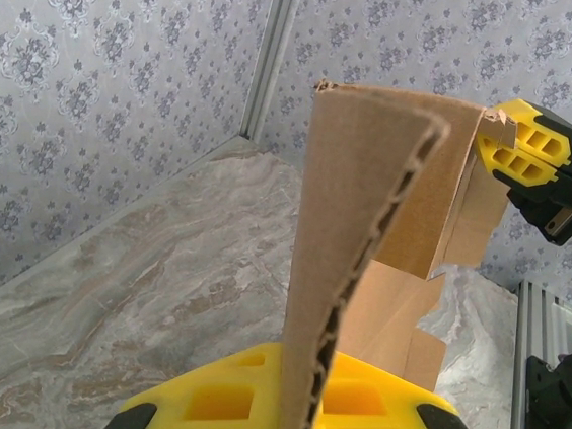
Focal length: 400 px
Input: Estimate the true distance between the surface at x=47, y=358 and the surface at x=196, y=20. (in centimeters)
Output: approximately 52.8 cm
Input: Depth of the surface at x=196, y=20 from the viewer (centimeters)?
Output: approximately 62.3 cm
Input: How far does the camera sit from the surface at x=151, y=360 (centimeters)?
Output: approximately 52.1 cm
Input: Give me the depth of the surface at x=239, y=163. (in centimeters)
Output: approximately 88.6 cm
